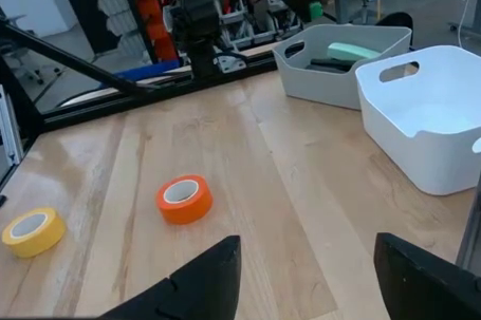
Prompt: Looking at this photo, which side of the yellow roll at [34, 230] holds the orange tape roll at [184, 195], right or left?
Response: right

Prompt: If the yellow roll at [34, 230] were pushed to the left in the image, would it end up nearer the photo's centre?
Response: no

